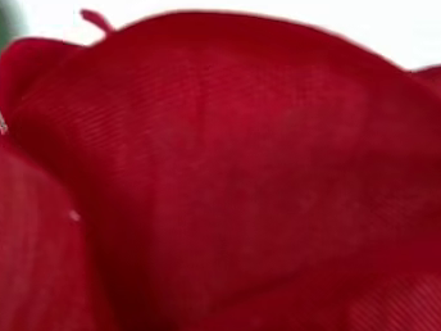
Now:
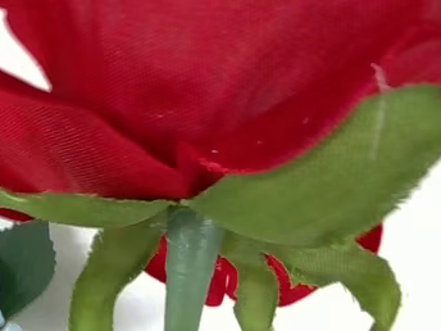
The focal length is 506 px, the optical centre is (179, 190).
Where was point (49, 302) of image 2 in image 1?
out of view
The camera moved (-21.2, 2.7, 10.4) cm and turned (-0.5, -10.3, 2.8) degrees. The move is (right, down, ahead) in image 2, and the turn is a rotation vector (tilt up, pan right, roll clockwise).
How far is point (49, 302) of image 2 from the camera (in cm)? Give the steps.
Same point in image 1: out of view, so can't triangulate
Depth ≈ 19.3 cm
